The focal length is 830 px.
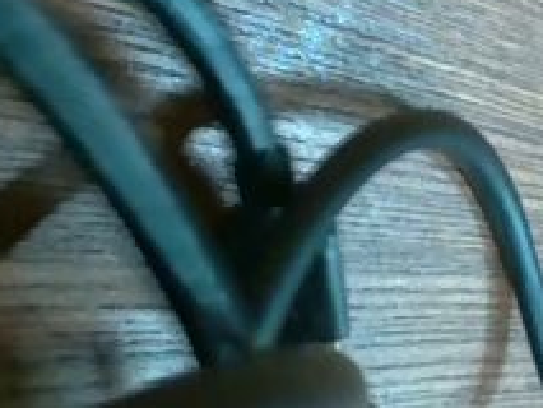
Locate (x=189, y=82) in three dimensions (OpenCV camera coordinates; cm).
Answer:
(-1.0, -1.4, 9.8)

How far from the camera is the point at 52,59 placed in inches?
3.17

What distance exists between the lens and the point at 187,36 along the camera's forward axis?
0.301 ft

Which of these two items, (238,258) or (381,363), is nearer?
(238,258)

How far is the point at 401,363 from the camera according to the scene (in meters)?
0.139

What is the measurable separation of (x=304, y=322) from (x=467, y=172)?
0.124ft

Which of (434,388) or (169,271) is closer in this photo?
(169,271)

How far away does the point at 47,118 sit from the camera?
83 mm

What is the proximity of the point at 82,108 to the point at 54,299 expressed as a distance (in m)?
0.025

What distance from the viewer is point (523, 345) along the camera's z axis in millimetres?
161

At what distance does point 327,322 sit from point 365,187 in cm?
2.0

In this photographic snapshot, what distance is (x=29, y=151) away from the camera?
88 millimetres

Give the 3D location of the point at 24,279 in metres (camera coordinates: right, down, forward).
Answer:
(-0.028, 0.008, 0.092)

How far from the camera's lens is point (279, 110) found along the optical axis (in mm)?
107

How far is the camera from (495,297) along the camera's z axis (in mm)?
150

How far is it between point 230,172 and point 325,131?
0.055ft

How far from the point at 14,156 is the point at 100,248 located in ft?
0.052

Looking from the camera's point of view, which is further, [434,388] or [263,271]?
[434,388]

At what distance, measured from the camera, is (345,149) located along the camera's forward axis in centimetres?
10.9

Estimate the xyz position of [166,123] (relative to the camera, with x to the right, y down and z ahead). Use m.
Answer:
(-0.012, -0.009, 0.097)
